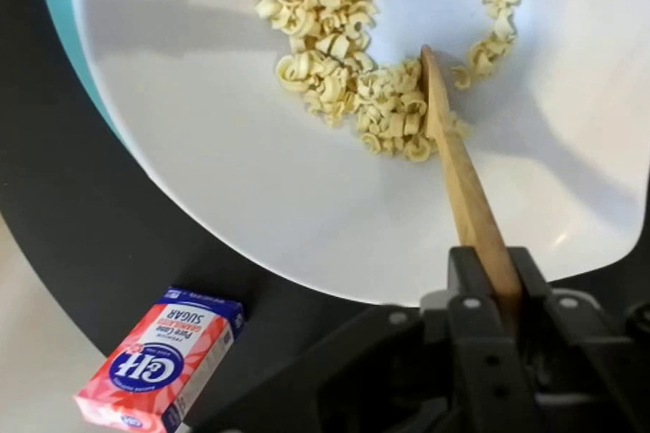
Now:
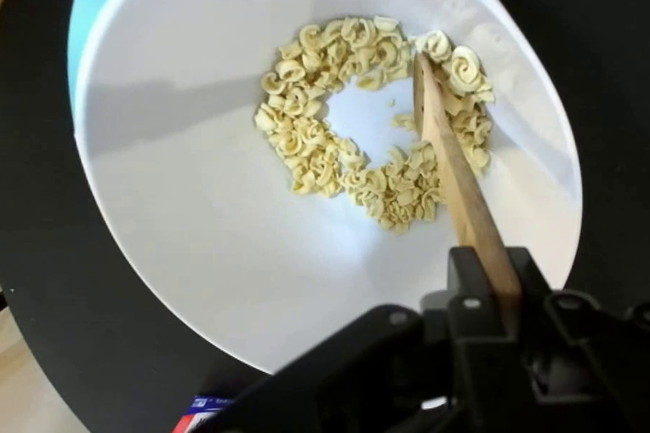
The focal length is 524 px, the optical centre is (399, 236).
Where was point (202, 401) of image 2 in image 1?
[175, 293]
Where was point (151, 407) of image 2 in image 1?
[125, 291]
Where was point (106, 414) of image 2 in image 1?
[77, 291]
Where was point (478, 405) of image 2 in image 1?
on the gripper
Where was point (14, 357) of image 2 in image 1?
out of view
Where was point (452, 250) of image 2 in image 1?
on the gripper
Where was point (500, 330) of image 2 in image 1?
on the gripper
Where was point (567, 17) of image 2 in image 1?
out of view
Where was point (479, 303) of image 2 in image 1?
on the gripper
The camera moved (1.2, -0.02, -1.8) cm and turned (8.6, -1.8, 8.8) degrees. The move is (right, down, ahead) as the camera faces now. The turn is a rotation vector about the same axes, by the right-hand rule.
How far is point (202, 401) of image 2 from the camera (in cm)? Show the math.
Same point in image 1: (175, 293)
Lens distortion: small
With the camera's turn undone = (175, 293) rotated by (-8.6, 1.8, -8.8) degrees = (205, 406)
Parallax in y = 406 - 401 = 5 px, too small to triangulate
Estimated depth ≈ 64.7 cm
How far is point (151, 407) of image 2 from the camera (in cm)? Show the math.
Same point in image 1: (125, 291)
Lens distortion: small
With the camera's turn undone = (125, 291) rotated by (-8.6, 1.8, -8.8) degrees = (155, 412)
Parallax in y = 412 - 407 = 5 px, too small to triangulate
Estimated depth ≈ 69.6 cm
